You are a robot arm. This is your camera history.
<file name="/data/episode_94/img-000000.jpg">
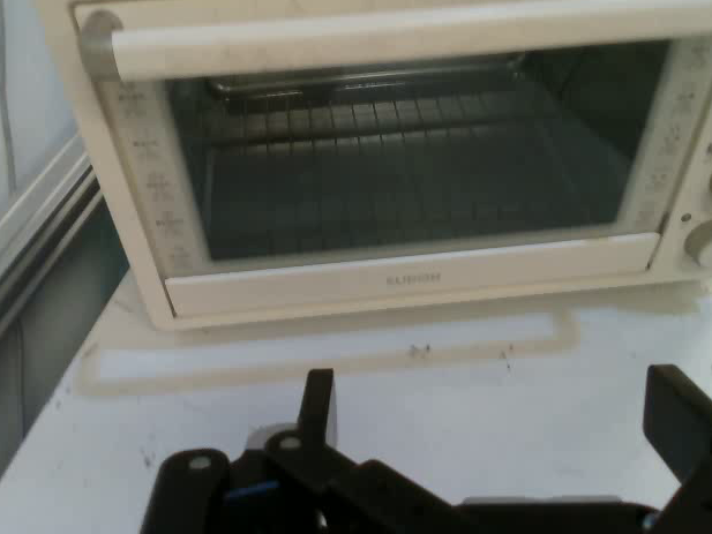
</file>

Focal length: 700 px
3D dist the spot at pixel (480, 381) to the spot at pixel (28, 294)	47.1 centimeters
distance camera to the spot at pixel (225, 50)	36.4 centimeters
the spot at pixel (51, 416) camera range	56.2 centimeters
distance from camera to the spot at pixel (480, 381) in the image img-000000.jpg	55.9 centimeters
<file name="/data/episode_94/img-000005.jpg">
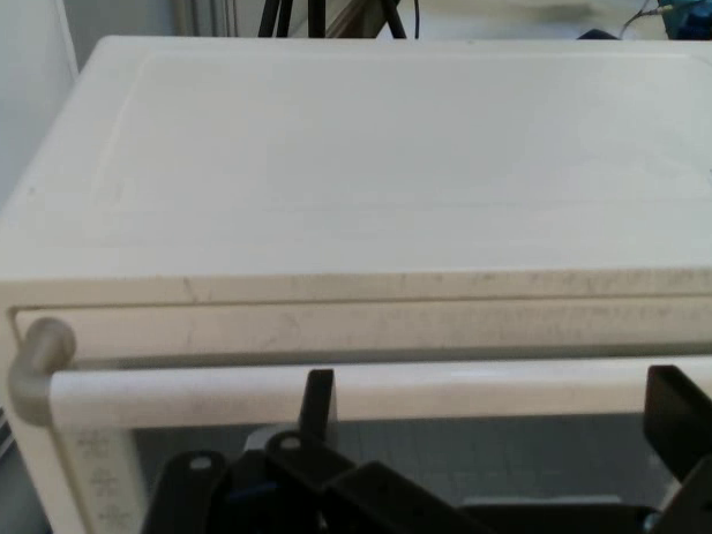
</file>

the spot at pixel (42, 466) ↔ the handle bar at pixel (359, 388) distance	20.7 centimeters
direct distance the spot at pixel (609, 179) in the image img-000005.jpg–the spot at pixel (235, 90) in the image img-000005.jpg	24.9 centimeters
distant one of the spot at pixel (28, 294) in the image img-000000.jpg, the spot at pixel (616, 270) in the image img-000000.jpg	the spot at pixel (28, 294) in the image img-000000.jpg
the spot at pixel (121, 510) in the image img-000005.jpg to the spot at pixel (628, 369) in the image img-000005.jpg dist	30.0 centimeters
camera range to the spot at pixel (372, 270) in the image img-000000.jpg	56.2 centimeters
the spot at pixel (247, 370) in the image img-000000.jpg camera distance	58.3 centimeters
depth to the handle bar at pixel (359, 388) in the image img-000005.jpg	29.0 centimeters
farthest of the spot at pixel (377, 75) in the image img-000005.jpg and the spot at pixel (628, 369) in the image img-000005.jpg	the spot at pixel (377, 75) in the image img-000005.jpg
